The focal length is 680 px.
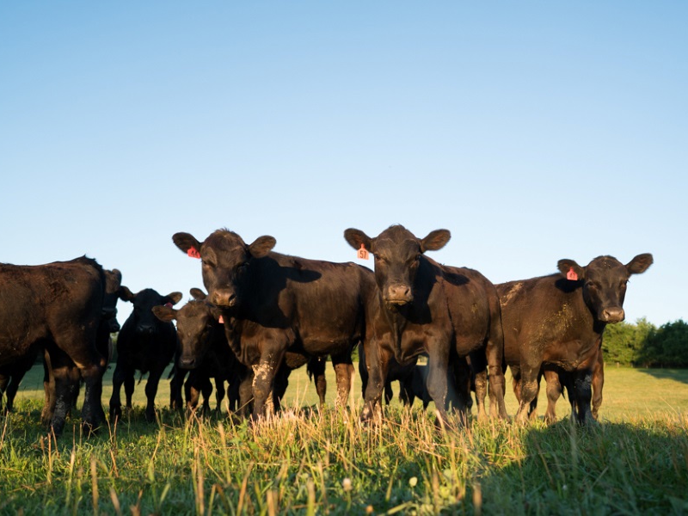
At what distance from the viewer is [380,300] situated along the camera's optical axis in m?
9.12

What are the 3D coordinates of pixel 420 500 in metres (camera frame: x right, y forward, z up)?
(0.43, 3.80, -1.37)

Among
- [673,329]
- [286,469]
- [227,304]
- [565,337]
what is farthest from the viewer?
[673,329]

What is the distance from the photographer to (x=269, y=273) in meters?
9.87

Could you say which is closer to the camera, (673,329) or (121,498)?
(121,498)

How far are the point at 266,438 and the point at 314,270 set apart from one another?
488cm

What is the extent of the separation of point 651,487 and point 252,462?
257 centimetres

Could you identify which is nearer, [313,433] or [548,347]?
[313,433]

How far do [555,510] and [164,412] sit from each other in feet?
36.9

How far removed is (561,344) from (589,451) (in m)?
5.78

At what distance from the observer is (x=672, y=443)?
5.13 m

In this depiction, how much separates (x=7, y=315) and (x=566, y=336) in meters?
7.91

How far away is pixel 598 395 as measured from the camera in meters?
13.1

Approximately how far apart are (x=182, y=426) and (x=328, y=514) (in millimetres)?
7095

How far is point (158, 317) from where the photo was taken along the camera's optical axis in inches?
500

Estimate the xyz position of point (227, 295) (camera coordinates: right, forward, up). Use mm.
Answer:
(-1493, 8703, -481)

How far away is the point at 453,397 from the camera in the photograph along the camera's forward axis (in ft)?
35.7

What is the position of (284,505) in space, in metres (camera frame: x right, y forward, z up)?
(-0.35, 3.98, -1.45)

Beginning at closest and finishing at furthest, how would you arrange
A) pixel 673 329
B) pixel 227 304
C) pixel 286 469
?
pixel 286 469
pixel 227 304
pixel 673 329

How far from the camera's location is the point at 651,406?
21.6 meters

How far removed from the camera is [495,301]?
441 inches

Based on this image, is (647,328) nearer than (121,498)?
No

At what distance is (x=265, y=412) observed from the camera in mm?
9247
